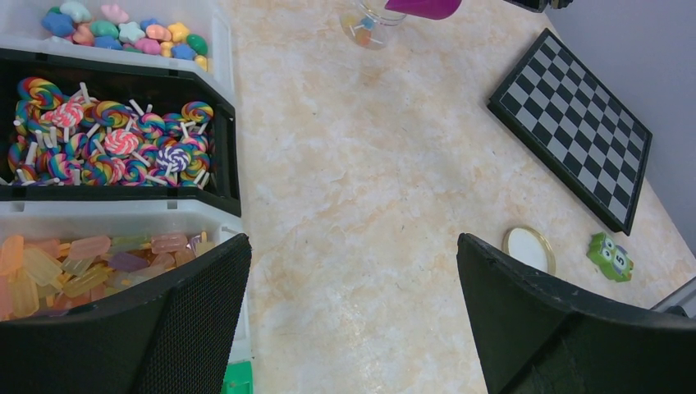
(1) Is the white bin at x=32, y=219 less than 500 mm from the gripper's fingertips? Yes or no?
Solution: yes
